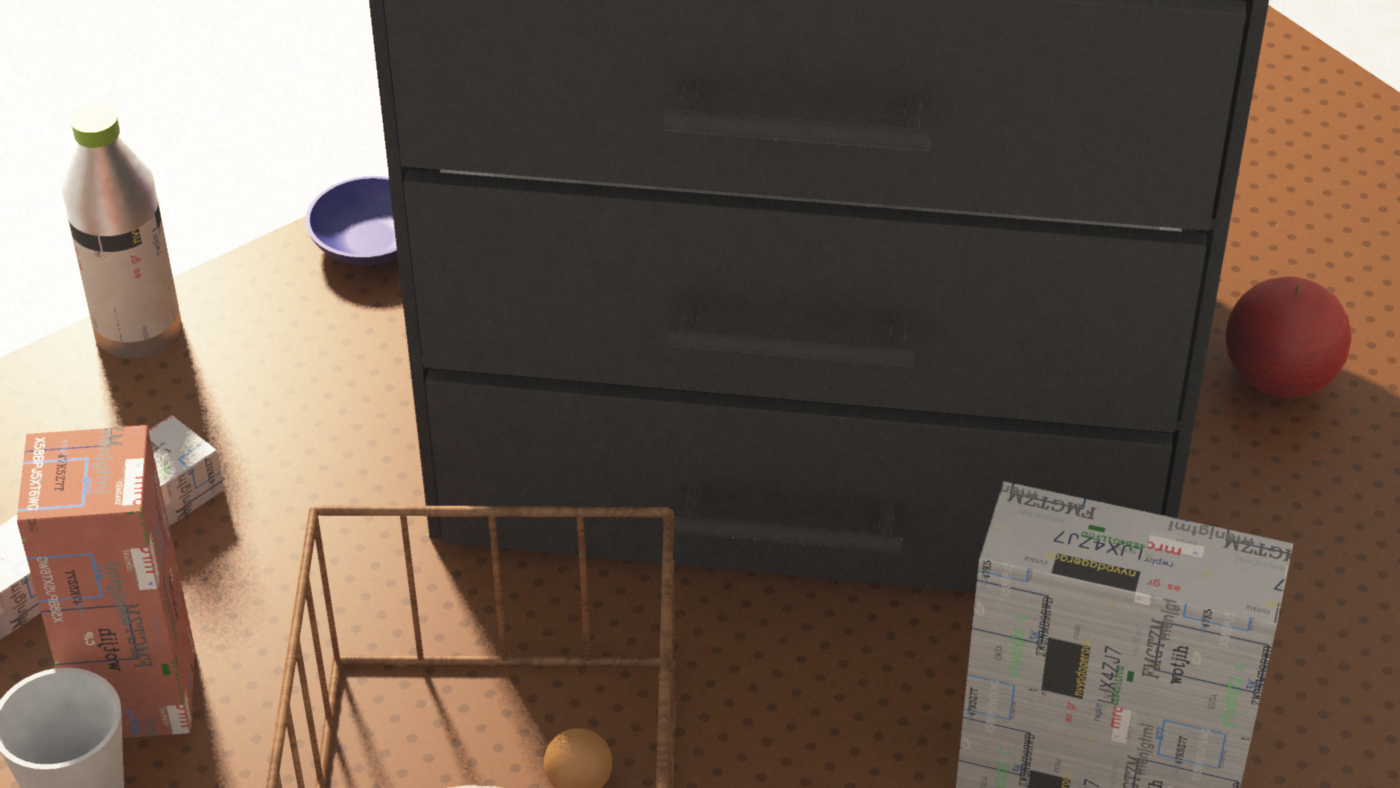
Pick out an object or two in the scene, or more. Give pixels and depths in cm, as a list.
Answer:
- ball (578, 760): 154.8 cm

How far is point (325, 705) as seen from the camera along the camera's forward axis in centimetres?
159.9

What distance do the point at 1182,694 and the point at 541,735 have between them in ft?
1.274

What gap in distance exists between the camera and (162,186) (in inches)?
129.92

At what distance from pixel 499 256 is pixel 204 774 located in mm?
356

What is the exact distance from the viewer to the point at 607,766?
5.111ft

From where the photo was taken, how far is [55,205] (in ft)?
10.747

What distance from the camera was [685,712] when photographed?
161.9cm

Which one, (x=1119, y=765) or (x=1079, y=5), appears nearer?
(x=1079, y=5)

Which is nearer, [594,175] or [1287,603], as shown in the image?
[594,175]

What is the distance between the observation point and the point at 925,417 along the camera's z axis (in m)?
1.579

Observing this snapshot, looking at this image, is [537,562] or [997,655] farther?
[537,562]

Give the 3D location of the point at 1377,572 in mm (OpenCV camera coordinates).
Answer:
(426, 112, 1695)

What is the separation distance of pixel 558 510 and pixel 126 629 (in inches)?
10.05

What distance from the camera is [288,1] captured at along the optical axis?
3565 mm

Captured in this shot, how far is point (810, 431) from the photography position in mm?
1590

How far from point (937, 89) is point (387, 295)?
596 mm

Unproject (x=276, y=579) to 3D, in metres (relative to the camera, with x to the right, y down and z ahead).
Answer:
(-0.266, 0.117, 1.695)
